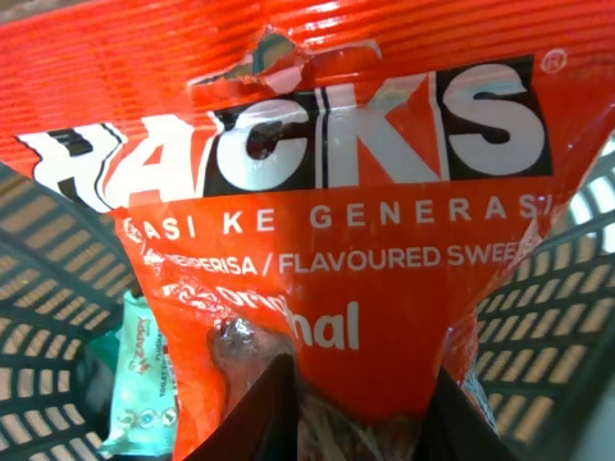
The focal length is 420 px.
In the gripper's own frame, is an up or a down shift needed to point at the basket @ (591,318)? down
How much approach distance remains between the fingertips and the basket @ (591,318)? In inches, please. 4.8
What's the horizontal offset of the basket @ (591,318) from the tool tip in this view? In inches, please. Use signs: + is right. +5.6
